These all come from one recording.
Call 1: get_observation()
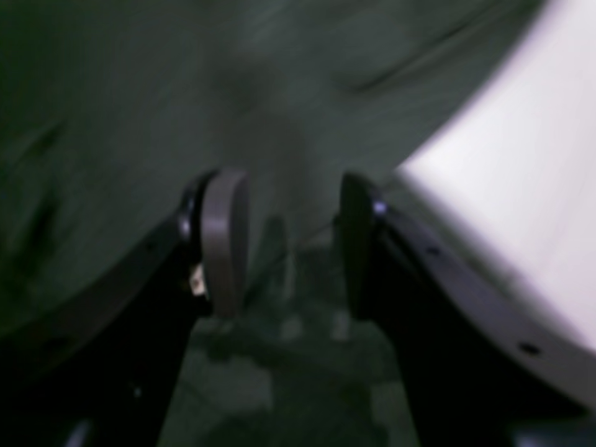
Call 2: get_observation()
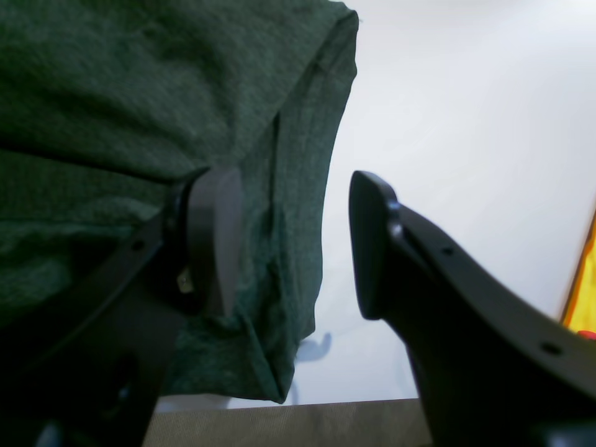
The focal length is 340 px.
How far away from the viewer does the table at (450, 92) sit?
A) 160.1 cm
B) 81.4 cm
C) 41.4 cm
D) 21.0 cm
D
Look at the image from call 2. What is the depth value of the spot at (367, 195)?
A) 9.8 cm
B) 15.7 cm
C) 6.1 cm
A
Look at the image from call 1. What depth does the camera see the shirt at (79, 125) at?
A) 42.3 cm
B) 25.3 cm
B
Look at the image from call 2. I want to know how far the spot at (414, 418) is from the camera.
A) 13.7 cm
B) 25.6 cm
B
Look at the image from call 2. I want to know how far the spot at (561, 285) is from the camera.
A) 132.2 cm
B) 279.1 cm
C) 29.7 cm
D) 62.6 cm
C
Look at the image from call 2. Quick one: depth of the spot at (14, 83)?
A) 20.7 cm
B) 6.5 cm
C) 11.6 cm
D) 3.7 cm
C
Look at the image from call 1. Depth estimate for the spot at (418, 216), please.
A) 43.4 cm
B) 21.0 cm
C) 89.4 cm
B
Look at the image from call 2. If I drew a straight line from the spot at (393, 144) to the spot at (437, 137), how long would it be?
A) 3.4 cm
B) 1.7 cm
A
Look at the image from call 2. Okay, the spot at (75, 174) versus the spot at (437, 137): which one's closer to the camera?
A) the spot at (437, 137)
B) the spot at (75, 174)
B
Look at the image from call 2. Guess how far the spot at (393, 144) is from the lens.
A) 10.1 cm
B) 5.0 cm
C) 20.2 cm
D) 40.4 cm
C
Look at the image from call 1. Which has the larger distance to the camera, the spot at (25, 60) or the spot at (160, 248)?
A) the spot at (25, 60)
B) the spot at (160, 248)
A
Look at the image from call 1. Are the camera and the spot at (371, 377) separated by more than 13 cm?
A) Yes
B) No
A
